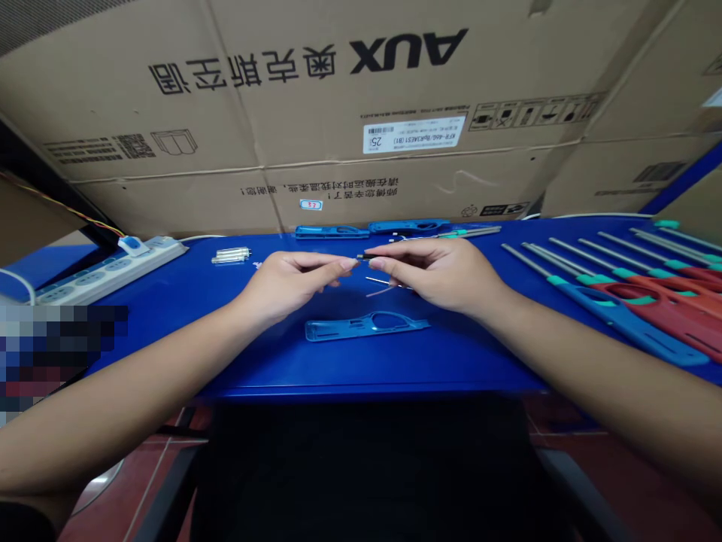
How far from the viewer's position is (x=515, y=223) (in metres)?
0.541

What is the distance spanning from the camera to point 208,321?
198 mm

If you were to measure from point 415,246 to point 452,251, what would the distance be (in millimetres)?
31

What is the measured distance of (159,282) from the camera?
39.5cm

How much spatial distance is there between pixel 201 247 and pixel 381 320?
414 millimetres

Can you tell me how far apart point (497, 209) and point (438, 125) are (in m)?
0.252

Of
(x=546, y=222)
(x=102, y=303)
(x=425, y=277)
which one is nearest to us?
(x=425, y=277)

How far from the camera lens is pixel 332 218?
490mm

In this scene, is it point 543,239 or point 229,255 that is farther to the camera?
point 543,239

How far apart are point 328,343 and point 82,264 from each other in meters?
0.567

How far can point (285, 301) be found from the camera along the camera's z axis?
21.6 centimetres

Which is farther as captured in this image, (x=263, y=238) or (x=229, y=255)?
(x=263, y=238)

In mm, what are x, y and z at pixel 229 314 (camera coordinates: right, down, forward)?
(-120, 52, 205)

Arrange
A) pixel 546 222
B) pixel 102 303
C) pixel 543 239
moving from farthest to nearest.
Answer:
pixel 546 222 > pixel 543 239 > pixel 102 303

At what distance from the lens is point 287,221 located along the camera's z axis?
48.3 cm

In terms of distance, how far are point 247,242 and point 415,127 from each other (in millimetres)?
403

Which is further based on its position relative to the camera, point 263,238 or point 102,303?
point 263,238

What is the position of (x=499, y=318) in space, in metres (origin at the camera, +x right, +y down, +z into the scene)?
(0.111, 0.052, 0.216)

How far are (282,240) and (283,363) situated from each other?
0.353 m

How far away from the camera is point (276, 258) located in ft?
0.772

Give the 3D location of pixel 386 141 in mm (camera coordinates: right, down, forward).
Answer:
(37, -261, 378)

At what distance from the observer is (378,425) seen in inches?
13.68

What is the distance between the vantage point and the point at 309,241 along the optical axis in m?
0.489
